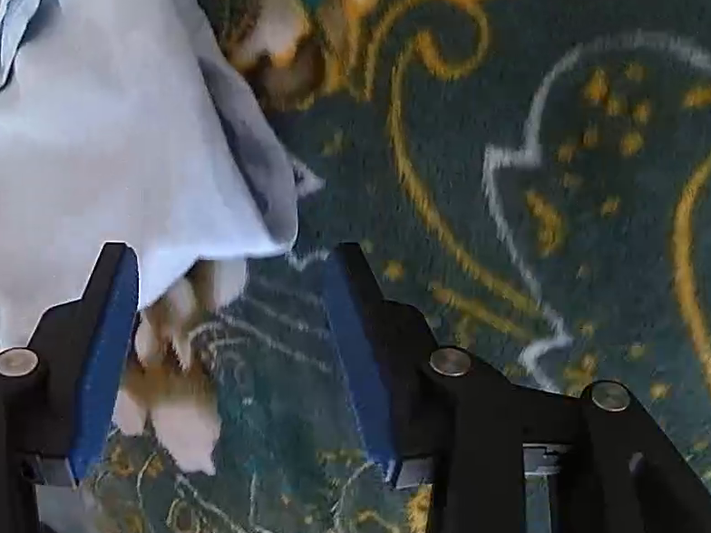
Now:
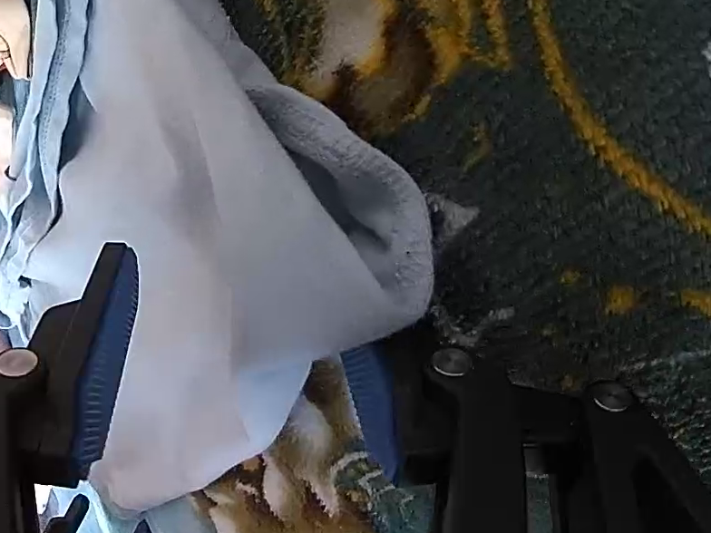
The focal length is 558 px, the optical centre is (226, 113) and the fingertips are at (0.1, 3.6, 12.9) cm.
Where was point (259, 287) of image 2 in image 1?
[172, 193]
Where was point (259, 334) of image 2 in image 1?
[164, 226]
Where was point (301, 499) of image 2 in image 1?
[163, 352]
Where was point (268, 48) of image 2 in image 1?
[215, 15]
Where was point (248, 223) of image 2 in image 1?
[172, 144]
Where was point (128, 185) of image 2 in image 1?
[77, 78]
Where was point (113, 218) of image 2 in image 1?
[58, 100]
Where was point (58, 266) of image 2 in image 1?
out of view
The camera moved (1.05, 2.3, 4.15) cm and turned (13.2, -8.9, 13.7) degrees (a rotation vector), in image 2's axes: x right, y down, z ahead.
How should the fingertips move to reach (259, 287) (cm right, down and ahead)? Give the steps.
Match in image 1: (172, 193)
Lens distortion: too large to triangulate
Depth by eye ≈ 11.0 cm
Right of the camera ≈ 0.7 cm
Down from the camera ≈ 3.6 cm
From the fingertips = (right, down, depth) − fingertips = (0.7, 3.6, 11.0) − (0.1, 3.6, 12.9) = (0.6, 0.0, -1.9) cm
Between the fingers? yes
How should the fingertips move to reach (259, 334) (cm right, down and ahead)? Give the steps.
Match in image 1: (164, 226)
Lens distortion: too large to triangulate
Depth by eye ≈ 11.1 cm
Right of the camera ≈ 0.7 cm
Down from the camera ≈ 4.7 cm
From the fingertips = (right, down, depth) − fingertips = (0.7, 4.7, 11.1) − (0.1, 3.6, 12.9) = (0.6, 1.1, -1.8) cm
Between the fingers? yes
